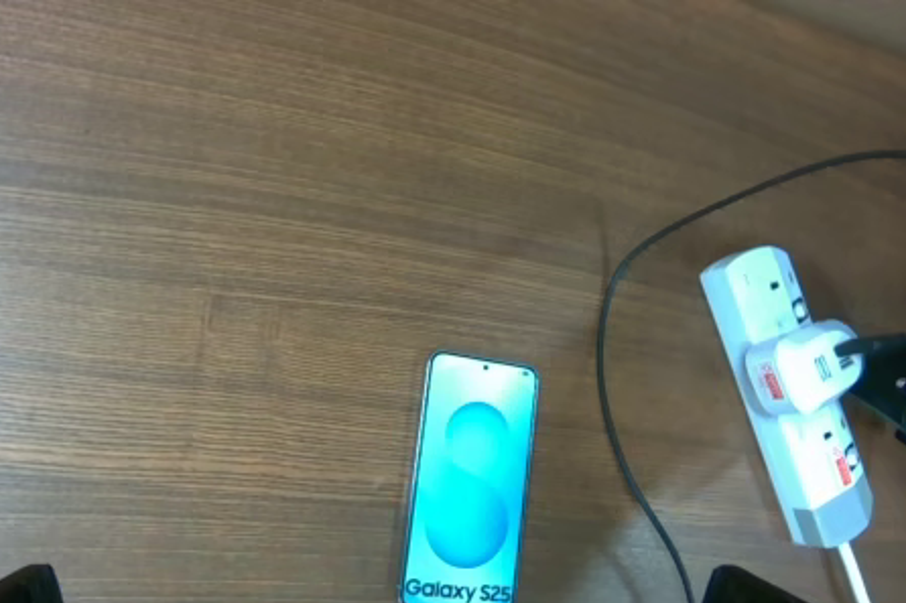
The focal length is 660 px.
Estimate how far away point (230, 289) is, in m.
0.358
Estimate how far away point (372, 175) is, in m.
0.389
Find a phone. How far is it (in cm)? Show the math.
Pixel: (480, 392)
Edges: (412, 478), (527, 493)
Apparent span = √((527 - 412)² + (493 - 478)²) = 116 px
True span ≈ 7.0 cm
Distance from the camera = focal length · true span / apparent span = 660 · 7.0 / 116 = 39.8 cm
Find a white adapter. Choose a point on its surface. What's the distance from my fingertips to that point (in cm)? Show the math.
Where the fingertips would meet: pixel (383, 600), depth ≈ 9.5 cm
White adapter: pixel (791, 384), depth ≈ 40.2 cm
Ahead = object depth - fingertip depth = 40.2 - 9.5 = 30.7 cm
Right of the fingertips ≈ 24.7 cm
Down from the fingertips ≈ -2.3 cm
Distance = √(ahead² + right² + down²) = √(30.7² + 24.7² + (-2.3)²) = 39.5 cm
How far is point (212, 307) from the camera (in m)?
0.354
